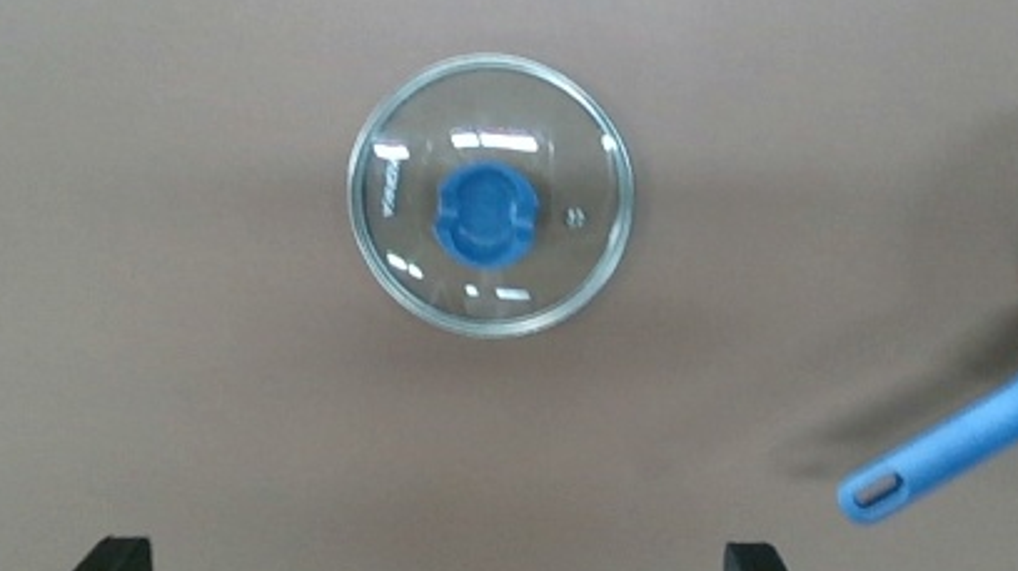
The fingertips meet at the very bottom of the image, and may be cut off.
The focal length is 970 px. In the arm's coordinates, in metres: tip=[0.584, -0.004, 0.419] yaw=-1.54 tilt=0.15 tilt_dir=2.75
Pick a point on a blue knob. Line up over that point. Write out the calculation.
Blue knob: at (487, 198)
Going straight down, the gripper lands at: (530, 139)
Error right in the image ~ -0.022 m
Error up in the image ~ -0.023 m
Image right, in the arm's axes = (cos(yaw), sin(yaw)) = (cos(-1.54), sin(-1.54)) = (0.031, -1.000)
Image up, in the arm's axes = (-sin(yaw), cos(yaw)) = (1.000, 0.031)
Move = error right * image right + error up * image up = -0.022 * (0.031, -1.000) + (-0.023) * (1.000, 0.031) = (-0.024, 0.021) m
Target = tip + move = (0.584, -0.004) + (-0.024, 0.021) = (0.560, 0.017) m
Distance to move = sqrt((-0.024)**2 + 0.021**2) = 0.032 m
Lined up before the move (within 0.02 m)? 0.032 >= 0.02, so no
